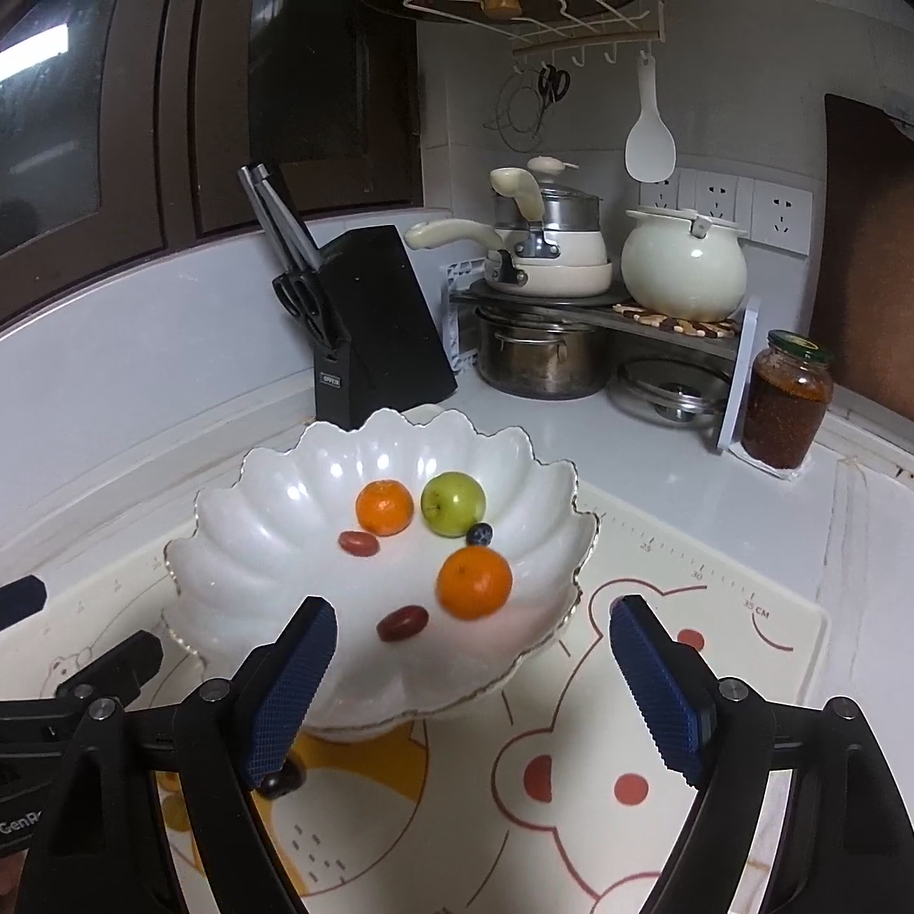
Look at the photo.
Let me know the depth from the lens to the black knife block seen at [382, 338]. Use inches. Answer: 17.5
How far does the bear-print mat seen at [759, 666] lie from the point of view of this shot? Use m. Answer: 0.226
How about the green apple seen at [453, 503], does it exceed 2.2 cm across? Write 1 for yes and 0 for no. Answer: 1
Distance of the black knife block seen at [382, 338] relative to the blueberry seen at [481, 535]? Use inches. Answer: 10.1
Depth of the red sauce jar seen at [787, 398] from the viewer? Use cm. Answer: 36.3
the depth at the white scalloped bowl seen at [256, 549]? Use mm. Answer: 308
